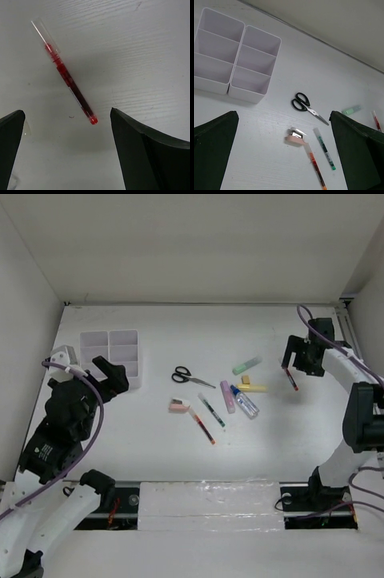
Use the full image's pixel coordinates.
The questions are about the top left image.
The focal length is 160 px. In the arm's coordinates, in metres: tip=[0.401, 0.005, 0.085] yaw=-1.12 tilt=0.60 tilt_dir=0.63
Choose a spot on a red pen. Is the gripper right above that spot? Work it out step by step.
Red pen: at (65, 80)
Going straight down, the gripper lands at: (75, 92)
Error right in the picture ≈ -0.012 m
Error up in the picture ≈ 0.017 m
Picture right, in the arm's axes = (cos(yaw), sin(yaw)) = (cos(-1.12), sin(-1.12)) = (0.436, -0.900)
Picture up, in the arm's axes = (-sin(yaw), cos(yaw)) = (0.900, 0.436)
Move = error right × picture right + error up × picture up = -0.012 × (0.436, -0.900) + 0.017 × (0.900, 0.436) = (0.010, 0.018) m
Target = tip + move = (0.401, 0.005) + (0.010, 0.018) = (0.411, 0.023) m
Distance to move = √(0.010² + 0.018²) = 0.021 m
Lined up (within 0.02 m)? 0.021 ≥ 0.02, so no
